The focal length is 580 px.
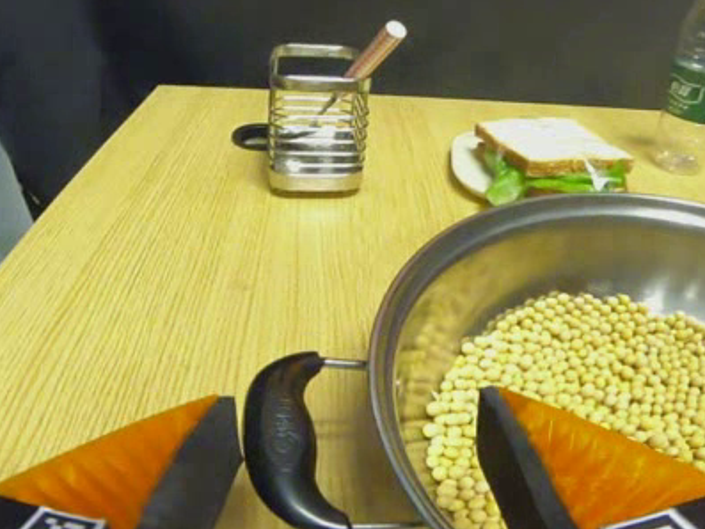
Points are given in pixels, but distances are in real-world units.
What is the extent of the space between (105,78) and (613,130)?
2.243 ft

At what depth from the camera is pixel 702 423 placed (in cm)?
21.8

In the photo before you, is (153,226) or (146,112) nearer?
(153,226)

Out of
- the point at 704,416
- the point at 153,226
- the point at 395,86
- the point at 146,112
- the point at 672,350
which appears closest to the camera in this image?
the point at 704,416

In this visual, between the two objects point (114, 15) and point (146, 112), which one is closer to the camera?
point (146, 112)

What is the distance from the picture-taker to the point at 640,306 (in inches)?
11.20

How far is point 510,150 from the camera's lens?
42.4 cm

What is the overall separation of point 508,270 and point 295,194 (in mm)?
192

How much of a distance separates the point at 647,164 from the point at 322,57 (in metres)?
0.349

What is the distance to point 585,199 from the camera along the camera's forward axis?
0.281 meters

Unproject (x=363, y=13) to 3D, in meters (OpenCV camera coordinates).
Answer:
(0.013, -0.354, 0.644)

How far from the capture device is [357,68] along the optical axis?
0.361m

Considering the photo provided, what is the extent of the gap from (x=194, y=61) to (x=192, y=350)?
1.887ft

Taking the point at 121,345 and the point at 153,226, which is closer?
the point at 121,345

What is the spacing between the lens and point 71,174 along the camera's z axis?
0.717 m

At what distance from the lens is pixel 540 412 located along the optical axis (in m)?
0.143

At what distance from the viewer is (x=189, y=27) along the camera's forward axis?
658 mm

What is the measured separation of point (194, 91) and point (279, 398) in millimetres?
501

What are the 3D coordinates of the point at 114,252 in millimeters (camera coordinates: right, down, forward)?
(-138, -2, 311)

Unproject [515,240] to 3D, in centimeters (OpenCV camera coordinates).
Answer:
(7.8, -1.1, 26.6)

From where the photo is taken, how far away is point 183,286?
0.980 feet

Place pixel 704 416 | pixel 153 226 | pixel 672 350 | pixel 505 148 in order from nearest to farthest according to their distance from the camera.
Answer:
pixel 704 416 → pixel 672 350 → pixel 153 226 → pixel 505 148

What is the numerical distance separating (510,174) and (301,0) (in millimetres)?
409
